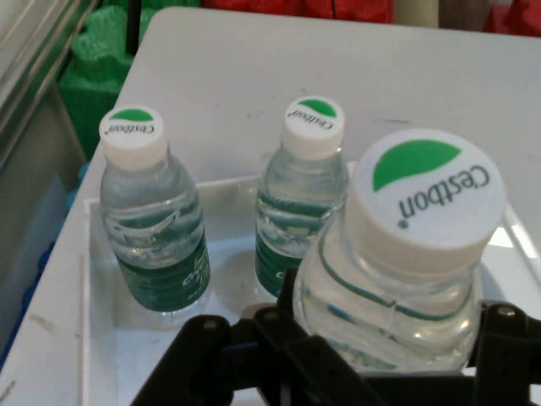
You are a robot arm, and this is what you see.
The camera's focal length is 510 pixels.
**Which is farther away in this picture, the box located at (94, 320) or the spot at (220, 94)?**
The spot at (220, 94).

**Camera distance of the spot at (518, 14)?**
731 mm.

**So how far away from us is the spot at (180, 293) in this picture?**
344 mm.

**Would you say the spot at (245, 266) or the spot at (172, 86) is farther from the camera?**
The spot at (172, 86).

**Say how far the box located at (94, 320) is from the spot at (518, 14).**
704 mm.

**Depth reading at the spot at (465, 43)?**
605 mm.

